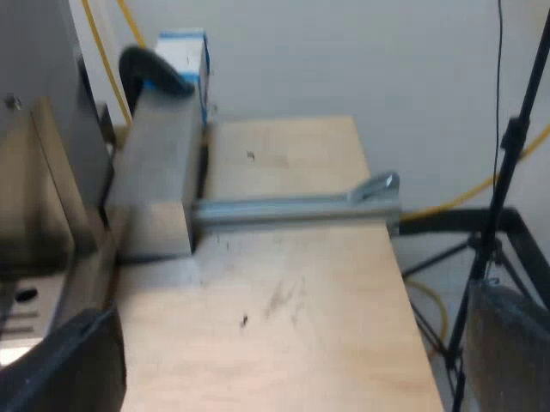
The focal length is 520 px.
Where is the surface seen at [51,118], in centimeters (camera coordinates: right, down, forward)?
(-18.4, -7.8, 42.2)

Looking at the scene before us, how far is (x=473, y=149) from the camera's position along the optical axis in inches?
58.02

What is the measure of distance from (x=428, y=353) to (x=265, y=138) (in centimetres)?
87.7

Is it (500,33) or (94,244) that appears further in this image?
(500,33)

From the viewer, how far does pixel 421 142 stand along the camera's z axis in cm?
144.8

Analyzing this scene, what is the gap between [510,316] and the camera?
90 millimetres

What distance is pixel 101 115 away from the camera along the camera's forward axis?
71.0 cm

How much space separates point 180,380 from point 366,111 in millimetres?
1049

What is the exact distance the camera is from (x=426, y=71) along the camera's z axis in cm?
130.0

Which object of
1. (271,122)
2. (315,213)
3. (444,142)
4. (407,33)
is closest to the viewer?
(315,213)

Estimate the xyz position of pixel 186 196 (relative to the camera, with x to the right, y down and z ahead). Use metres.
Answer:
(-0.103, -0.020, 0.562)

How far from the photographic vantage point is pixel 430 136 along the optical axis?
4.695 ft

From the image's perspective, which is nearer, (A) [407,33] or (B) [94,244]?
(B) [94,244]

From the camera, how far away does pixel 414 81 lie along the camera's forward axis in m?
1.31

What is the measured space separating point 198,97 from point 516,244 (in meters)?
1.31

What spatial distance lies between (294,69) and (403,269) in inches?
28.90

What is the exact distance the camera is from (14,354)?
410mm

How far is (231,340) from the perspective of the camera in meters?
0.48

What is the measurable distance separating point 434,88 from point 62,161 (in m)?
1.09

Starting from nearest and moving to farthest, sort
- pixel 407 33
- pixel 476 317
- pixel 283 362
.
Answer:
pixel 476 317, pixel 283 362, pixel 407 33

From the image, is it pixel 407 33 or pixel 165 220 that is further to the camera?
pixel 407 33

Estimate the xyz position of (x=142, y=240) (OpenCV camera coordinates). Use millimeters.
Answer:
(-148, 27, 553)

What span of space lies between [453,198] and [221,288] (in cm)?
122.1
